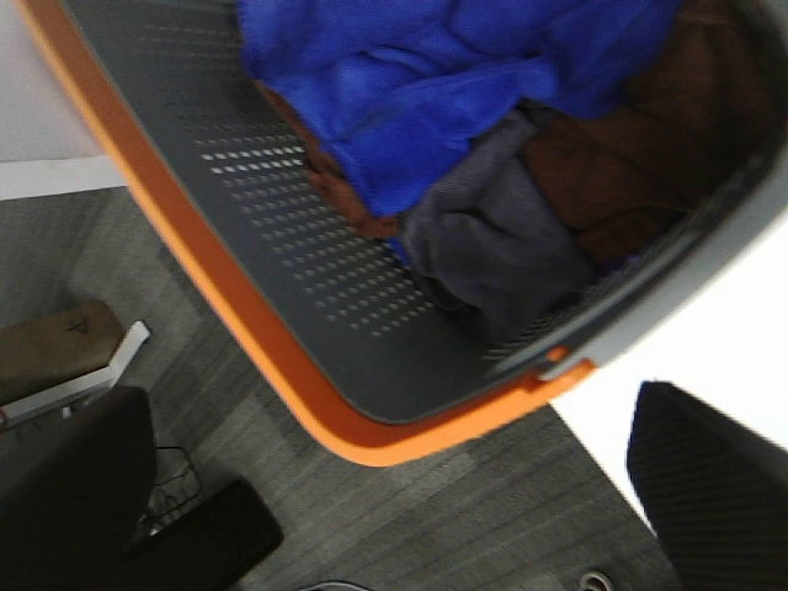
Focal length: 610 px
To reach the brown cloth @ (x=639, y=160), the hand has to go right.
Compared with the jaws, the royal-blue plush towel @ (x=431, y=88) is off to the right.
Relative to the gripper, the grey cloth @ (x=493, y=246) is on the right.
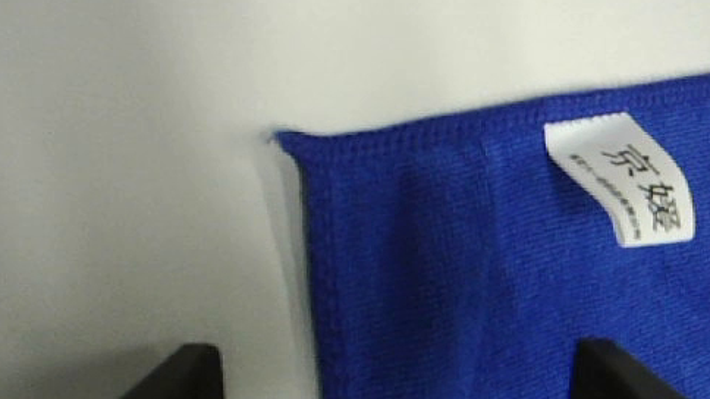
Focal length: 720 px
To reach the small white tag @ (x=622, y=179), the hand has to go right.
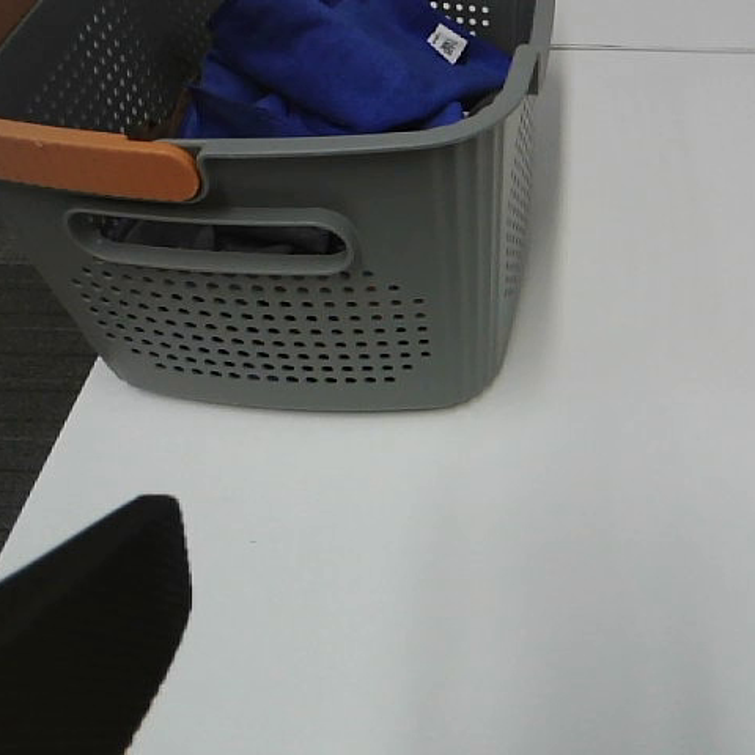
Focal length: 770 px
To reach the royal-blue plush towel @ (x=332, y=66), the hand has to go left.
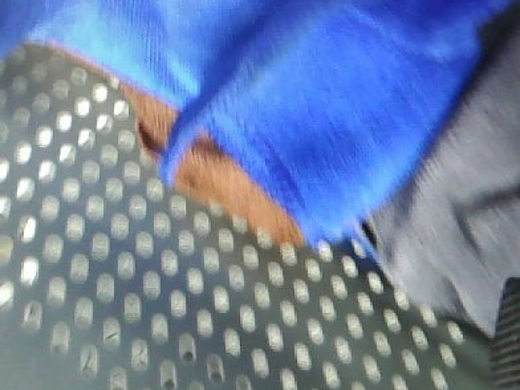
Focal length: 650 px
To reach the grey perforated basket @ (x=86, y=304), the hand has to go left.
